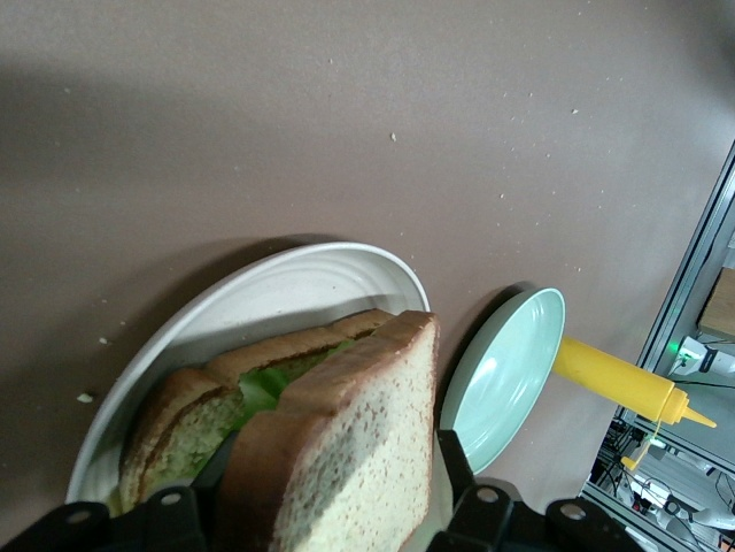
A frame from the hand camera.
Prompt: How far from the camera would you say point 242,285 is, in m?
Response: 0.189 m.

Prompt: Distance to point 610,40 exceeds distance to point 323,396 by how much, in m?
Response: 0.247 m.

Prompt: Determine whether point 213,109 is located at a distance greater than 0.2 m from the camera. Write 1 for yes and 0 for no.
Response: 0

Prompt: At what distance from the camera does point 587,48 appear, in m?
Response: 0.356 m.

